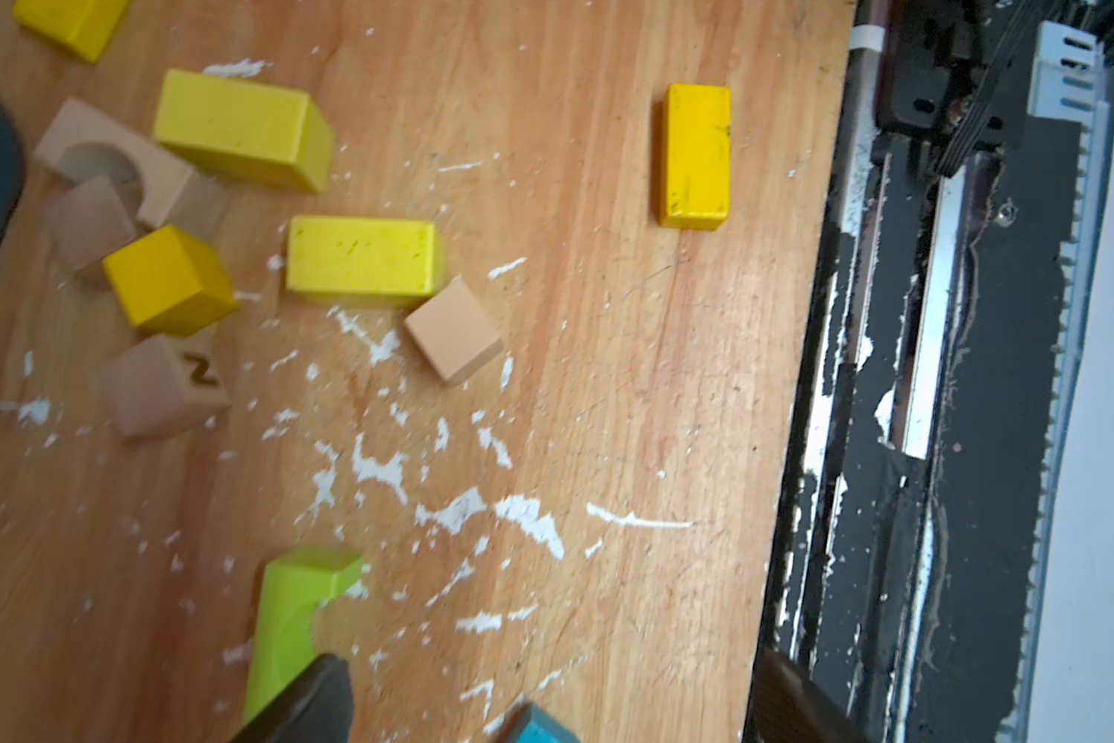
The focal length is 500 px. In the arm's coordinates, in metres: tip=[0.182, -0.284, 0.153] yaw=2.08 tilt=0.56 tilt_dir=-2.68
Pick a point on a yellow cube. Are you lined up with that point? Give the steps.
Yellow cube: pixel (246, 130)
Where the gripper would land: (541, 540)
Gap right in the picture ≈ -0.121 m
Gap up in the picture ≈ 0.163 m
Picture right, in the arm's axes = (cos(yaw), sin(yaw)) = (cos(2.08), sin(2.08)) = (-0.487, 0.873)
Picture up, in the arm's axes = (-sin(yaw), cos(yaw)) = (-0.873, -0.487)
Move = gap right × picture right + gap up × picture up = -0.121 × (-0.487, 0.873) + 0.163 × (-0.873, -0.487) = (-0.083, -0.185) m
Goal = tip + move = (0.182, -0.284) + (-0.083, -0.185) = (0.099, -0.469) m
Distance to move = √((-0.083)² + (-0.185)²) = 0.203 m
Lined up (within 0.02 m)? 0.203 ≥ 0.02, so no
